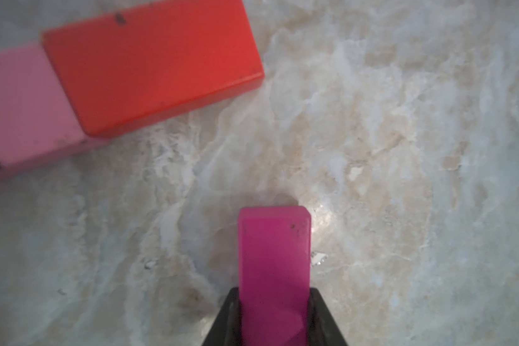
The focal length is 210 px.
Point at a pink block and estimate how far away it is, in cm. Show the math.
Position in the image: (273, 229)
Endpoints: (239, 284), (309, 284)
Apparent size = 309 - 239 = 70 px
Real size ≈ 2.8 cm
Depth = focal length × real size / apparent size = 210 × 2.8 / 70 = 8.4 cm
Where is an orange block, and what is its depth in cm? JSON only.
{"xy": [146, 62], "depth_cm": 6.9}
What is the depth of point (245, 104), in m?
0.090
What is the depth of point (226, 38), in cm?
7.2
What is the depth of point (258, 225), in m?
0.083
